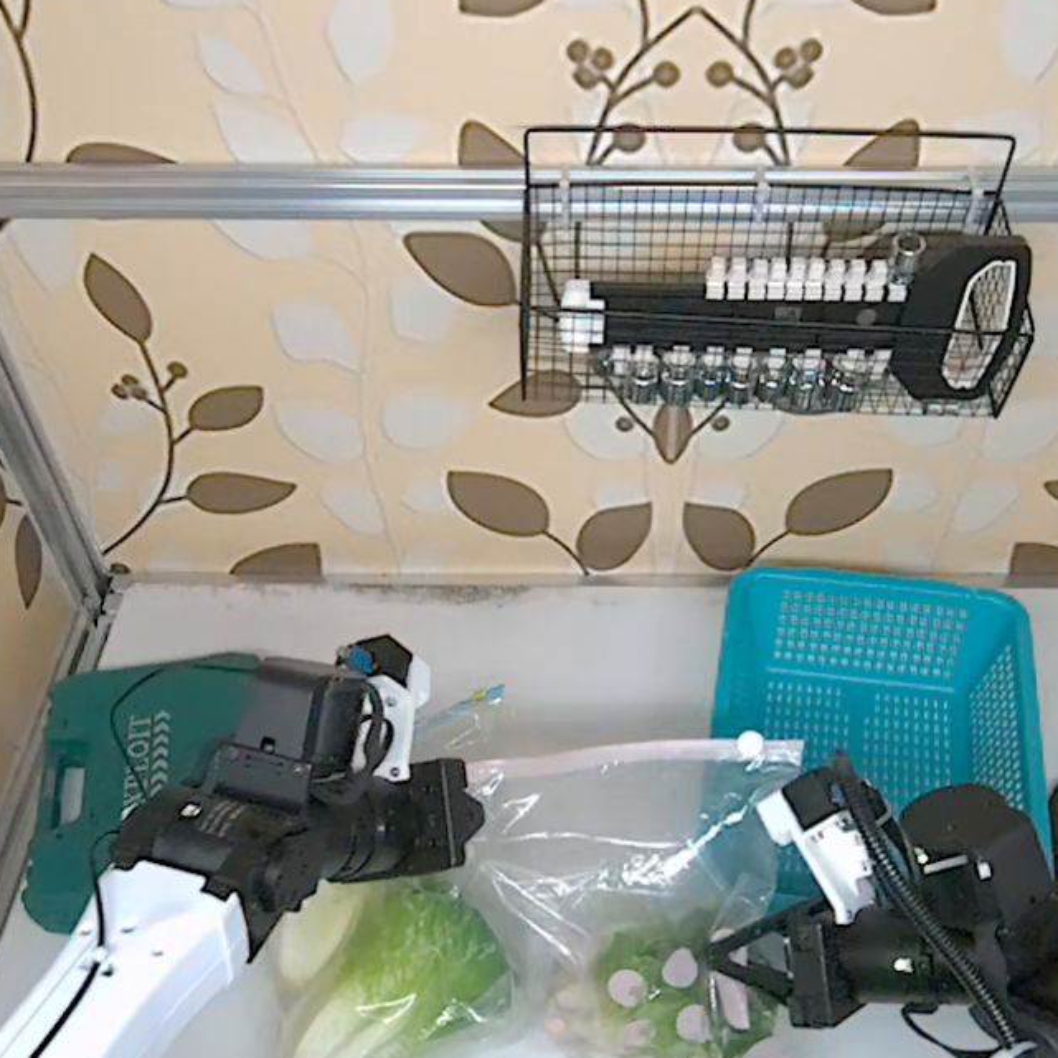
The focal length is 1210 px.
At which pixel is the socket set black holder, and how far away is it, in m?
(946, 314), 0.849 m
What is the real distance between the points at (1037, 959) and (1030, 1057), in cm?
6.1
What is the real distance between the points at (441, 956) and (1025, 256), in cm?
62.5
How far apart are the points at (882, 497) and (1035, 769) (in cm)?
35.2
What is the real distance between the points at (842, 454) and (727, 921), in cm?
54.2
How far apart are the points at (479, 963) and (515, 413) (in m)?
0.511
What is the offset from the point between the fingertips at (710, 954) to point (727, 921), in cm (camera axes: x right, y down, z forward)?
1.0, -2.3, -1.0
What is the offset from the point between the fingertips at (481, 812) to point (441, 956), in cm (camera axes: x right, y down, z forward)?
-3.2, 10.5, 3.9
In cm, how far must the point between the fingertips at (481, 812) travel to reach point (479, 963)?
12.0
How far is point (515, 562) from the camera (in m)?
1.248
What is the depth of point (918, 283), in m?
0.835
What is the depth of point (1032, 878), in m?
0.638
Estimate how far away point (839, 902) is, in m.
0.717
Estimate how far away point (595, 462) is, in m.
1.155
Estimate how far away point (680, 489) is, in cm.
118.1
